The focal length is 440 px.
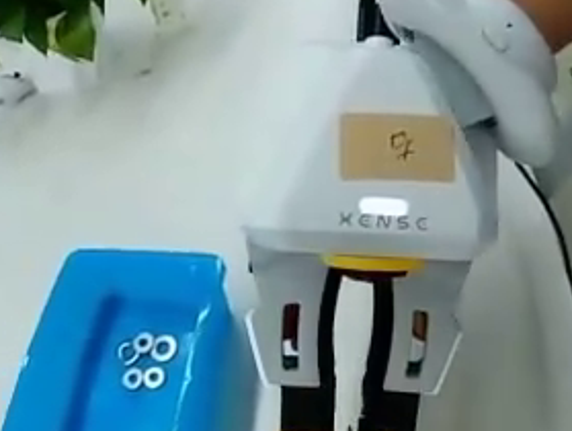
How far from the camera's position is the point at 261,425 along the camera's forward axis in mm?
240

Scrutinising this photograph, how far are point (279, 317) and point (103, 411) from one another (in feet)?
0.580

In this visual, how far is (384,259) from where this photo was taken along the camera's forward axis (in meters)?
0.100

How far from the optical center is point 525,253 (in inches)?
11.98

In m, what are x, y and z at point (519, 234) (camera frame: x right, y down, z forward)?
(0.191, 0.014, 0.318)

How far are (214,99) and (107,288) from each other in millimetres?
287

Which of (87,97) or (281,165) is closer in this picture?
(281,165)

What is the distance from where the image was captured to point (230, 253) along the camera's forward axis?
1.112 feet

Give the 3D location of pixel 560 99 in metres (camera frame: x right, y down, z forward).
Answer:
(1.294, -0.586, 1.726)

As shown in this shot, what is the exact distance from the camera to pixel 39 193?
0.429m

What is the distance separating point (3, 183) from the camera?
456mm

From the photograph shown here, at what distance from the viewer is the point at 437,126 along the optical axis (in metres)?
0.091

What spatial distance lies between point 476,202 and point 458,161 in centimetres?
1.0

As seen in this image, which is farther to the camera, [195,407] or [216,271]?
[216,271]

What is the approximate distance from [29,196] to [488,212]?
47.8 centimetres

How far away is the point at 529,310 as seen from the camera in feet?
0.882

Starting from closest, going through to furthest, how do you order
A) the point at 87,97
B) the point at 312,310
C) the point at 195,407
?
the point at 312,310, the point at 195,407, the point at 87,97
